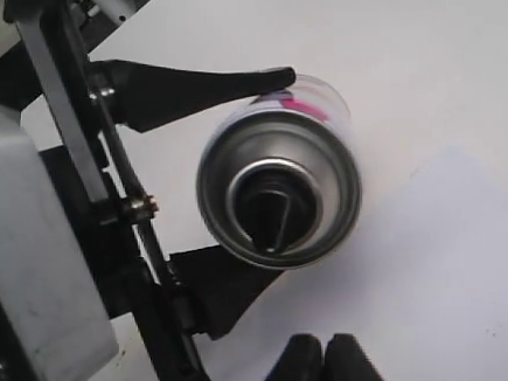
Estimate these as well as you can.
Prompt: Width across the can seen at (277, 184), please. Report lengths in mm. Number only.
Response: 60

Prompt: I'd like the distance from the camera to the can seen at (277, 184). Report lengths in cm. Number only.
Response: 18.6

